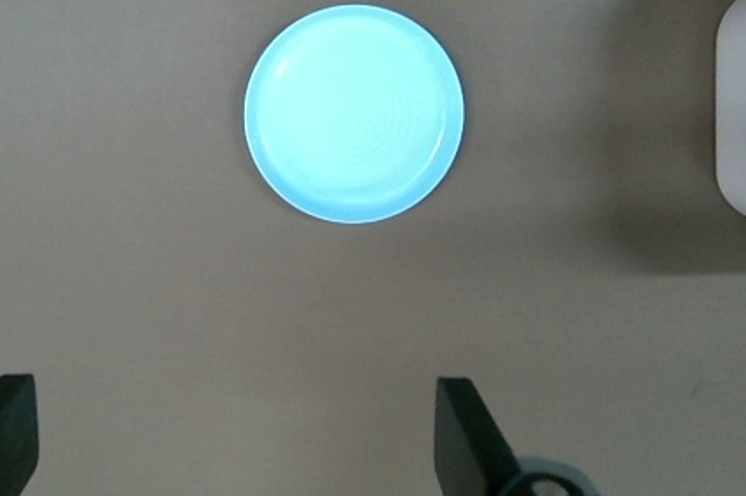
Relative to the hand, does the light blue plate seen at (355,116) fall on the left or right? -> Right.
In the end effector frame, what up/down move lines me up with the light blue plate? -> Up: 6.2 cm.
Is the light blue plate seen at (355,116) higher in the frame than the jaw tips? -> Yes.
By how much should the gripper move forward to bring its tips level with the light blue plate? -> 42.9 cm.
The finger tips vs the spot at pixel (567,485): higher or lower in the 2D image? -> Higher.
